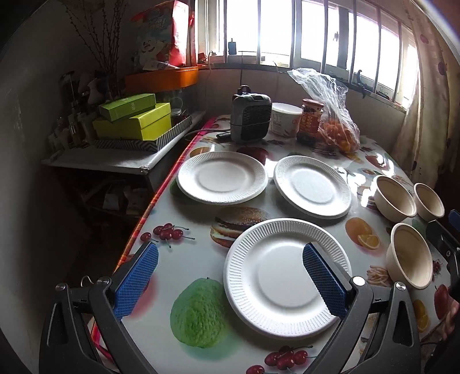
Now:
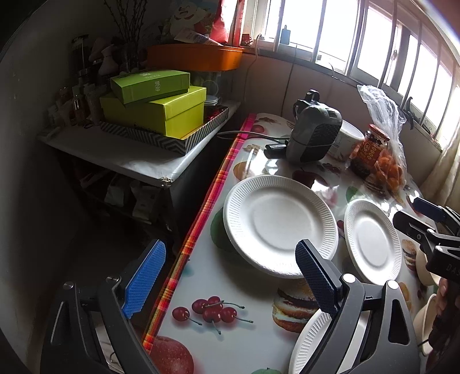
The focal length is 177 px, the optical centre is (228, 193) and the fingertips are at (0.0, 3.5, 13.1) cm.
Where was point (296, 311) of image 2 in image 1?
[230, 232]
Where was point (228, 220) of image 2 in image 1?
[179, 178]
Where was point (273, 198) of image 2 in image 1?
[216, 164]
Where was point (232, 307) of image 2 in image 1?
[180, 229]
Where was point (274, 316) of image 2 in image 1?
[211, 235]
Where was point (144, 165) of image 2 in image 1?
[129, 162]
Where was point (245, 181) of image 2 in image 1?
[194, 157]
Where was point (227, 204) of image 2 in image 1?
[179, 170]
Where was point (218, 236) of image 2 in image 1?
[175, 191]
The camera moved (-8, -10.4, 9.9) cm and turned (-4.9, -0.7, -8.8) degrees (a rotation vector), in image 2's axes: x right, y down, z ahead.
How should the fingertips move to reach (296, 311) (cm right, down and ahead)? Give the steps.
In image 1: (230, 232)
Lens distortion: too large to triangulate
Depth ≈ 16.4 cm
Right of the camera ≈ 8.0 cm
Down from the camera ≈ 13.9 cm
Offset = (right, down, depth) - fingertips = (8.0, 13.9, 16.4) - (0.0, 3.5, 13.1) = (8.0, 10.4, 3.3) cm
If I closed now, would that point be between the fingertips? no
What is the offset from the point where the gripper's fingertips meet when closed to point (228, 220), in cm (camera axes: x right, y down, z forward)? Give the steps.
In image 1: (179, 178)
Lens distortion: small
With the camera's turn undone = (179, 178) rotated by (4.9, 0.7, 8.8) degrees = (185, 155)
Disparity in y = 155 - 220 = -65 px
Pixels from centre = 155 - 193 = -38 px
Depth = (focal length · move down - pixels from centre · move ahead) / disparity = (177 · (-10.4) - (-38) · 9.9) / (-65) = (-1840.8 - (-376.2)) / (-65) = -1464.6 / (-65) = 22.5 cm
Right of the camera = (x - centre x) · depth / focal length = (228 - 228) · 22.5 / 177 = 0.0 cm
Down from the camera = (y - centre y) · depth / focal length = (220 - 193) · 22.5 / 177 = 3.4 cm
Offset = (right, down, depth) - fingertips = (0.0, 3.4, 22.5) - (0.0, 3.5, 13.1) = (0.0, -0.1, 9.4) cm
If I closed now, would that point be between the fingertips? no
